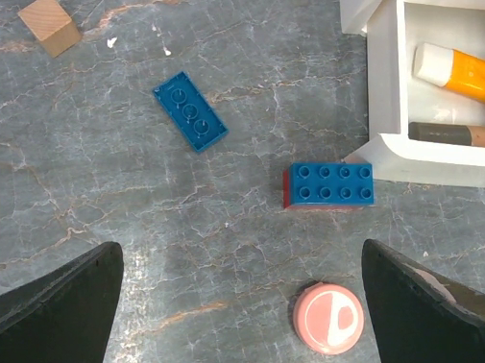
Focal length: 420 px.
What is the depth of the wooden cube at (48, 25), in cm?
33.2
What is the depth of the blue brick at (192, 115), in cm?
34.9
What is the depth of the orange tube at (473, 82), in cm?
36.5
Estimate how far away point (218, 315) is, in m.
0.332
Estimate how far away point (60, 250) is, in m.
0.325
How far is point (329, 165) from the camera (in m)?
0.320
